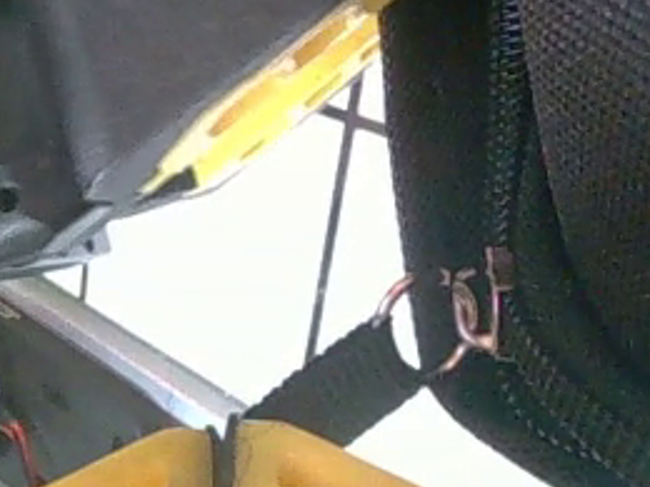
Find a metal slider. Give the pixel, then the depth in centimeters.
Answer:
[466,310], 11.6 centimeters

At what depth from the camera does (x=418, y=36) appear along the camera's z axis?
117 mm

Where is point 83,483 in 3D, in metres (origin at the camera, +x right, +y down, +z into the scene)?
(-0.019, 0.019, 0.079)

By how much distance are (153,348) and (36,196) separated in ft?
0.83

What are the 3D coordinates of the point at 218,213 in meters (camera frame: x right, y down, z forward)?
(-0.033, -0.009, 0.302)

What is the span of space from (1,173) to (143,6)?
0.02 meters

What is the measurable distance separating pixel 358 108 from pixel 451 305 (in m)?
0.15

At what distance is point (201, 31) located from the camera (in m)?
0.09

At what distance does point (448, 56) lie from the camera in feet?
0.38

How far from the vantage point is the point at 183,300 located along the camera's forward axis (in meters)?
0.32

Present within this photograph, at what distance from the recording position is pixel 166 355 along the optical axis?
1.098 ft

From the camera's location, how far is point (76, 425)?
1.172ft

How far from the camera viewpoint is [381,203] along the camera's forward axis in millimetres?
264

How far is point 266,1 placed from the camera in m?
0.09

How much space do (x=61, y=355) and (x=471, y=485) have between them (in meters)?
0.16

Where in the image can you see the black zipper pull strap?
(341, 380)
